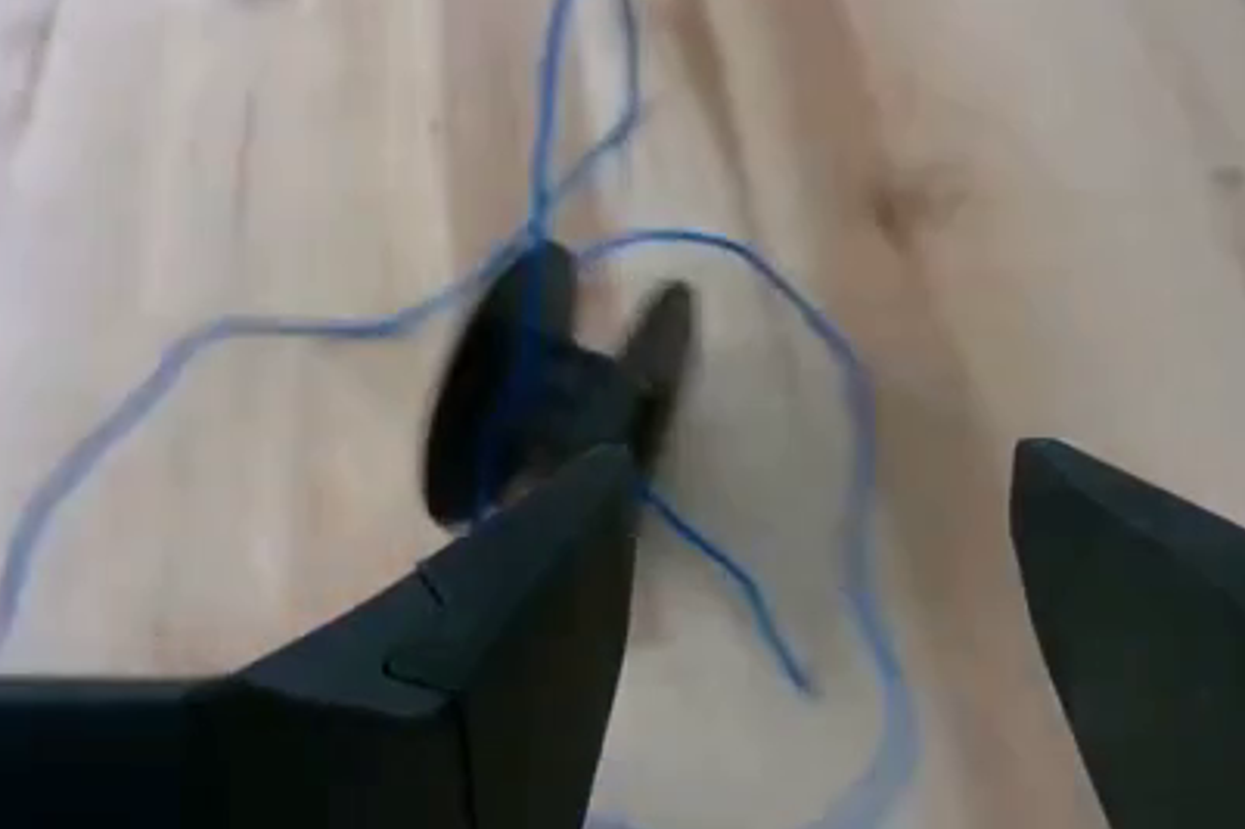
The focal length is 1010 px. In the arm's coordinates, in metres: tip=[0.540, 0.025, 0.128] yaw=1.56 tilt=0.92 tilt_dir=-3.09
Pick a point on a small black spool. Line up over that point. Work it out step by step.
Small black spool: at (606, 395)
Going straight down, the gripper lands at: (826, 719)
Gap right in the image: about -0.046 m
Gap up in the image: about 0.063 m
Image right, in the arm's axes = (cos(yaw), sin(yaw)) = (cos(1.56), sin(1.56)) = (0.011, 1.000)
Image up, in the arm's axes = (-sin(yaw), cos(yaw)) = (-1.000, 0.011)
Move = gap right * image right + gap up * image up = -0.046 * (0.011, 1.000) + 0.063 * (-1.000, 0.011) = (-0.064, -0.045) m
Goal = tip + move = (0.540, 0.025) + (-0.064, -0.045) = (0.476, -0.020) m
Length of the move = sqrt((-0.064)^2 + (-0.045)^2) = 0.078 m
Lined up before moving (within 0.02 m)? 0.078 >= 0.02, so no
